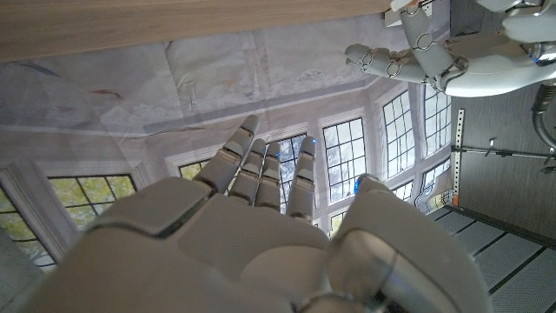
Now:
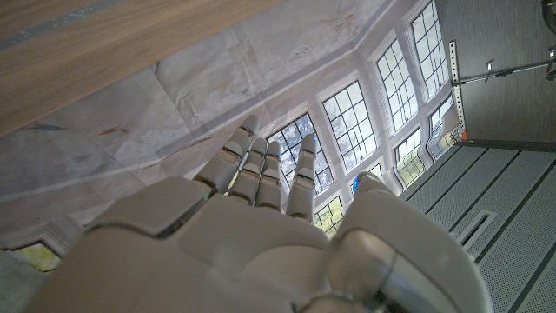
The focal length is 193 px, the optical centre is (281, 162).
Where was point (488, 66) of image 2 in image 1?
[491, 142]
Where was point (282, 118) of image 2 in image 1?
[279, 131]
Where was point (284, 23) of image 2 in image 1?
[303, 43]
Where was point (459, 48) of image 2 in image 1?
[466, 117]
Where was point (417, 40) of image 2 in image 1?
[427, 97]
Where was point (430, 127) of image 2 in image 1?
[423, 183]
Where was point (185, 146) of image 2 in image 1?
[175, 129]
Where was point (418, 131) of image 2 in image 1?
[410, 184]
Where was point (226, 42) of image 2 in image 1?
[243, 43]
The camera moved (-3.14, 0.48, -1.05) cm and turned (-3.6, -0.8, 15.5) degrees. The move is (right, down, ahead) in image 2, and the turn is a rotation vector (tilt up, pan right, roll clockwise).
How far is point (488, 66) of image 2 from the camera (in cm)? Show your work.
Same point in image 1: (491, 142)
Lens distortion: small, but non-square pixels can throw off triangulation
Depth by eye: about 146.6 cm
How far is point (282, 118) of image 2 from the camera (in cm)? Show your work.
Same point in image 1: (279, 131)
Lens distortion: small
Corrected for the turn = (279, 131) rotated by (3.6, 0.8, -15.5) degrees = (272, 120)
Disparity in x = 272 - 282 = -10 px
Pixels from centre = 272 - 281 = -9 px
Depth = (focal length * move right - pixels from centre * move ahead) / disparity = (193 * (-3.14) - (-9) * (-1.05)) / (-10) = (-606.02 - 9.45) / (-10) = -615.47 / (-10) = 61.5 cm
